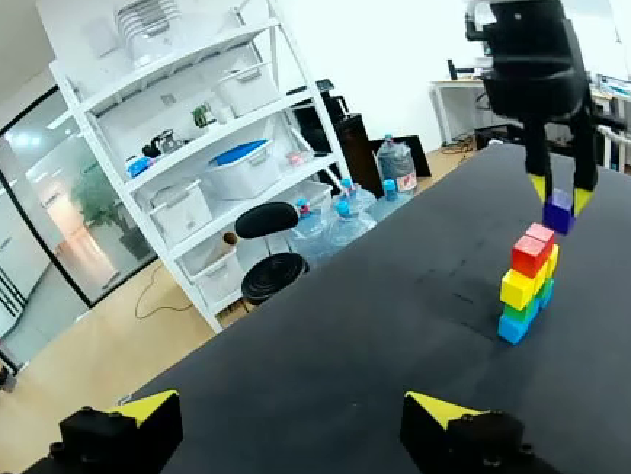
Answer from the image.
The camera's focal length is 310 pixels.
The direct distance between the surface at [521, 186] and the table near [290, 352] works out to 61 cm.
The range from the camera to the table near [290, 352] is 40 cm.
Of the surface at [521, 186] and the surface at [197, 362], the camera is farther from the surface at [521, 186].
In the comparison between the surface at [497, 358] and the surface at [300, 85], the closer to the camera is the surface at [497, 358].
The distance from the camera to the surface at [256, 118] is 146 cm.
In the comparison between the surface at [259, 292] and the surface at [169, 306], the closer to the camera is the surface at [259, 292].
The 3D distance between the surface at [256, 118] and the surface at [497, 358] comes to 148 cm.
